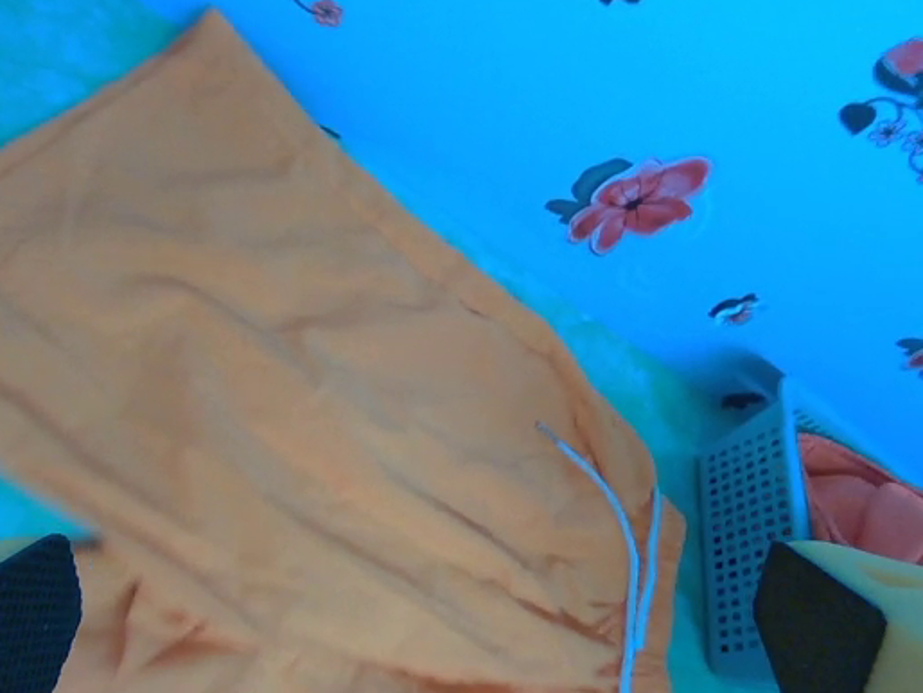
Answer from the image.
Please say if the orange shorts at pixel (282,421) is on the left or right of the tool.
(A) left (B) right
(A) left
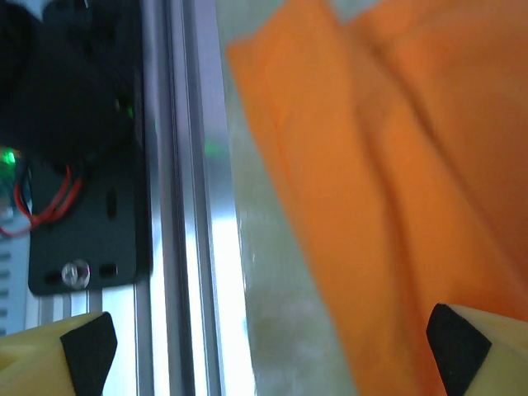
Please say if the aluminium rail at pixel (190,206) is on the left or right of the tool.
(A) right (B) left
(B) left
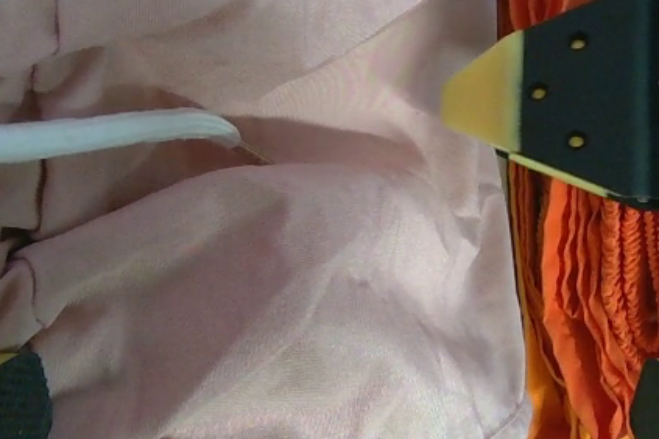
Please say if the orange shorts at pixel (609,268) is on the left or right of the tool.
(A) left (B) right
(B) right
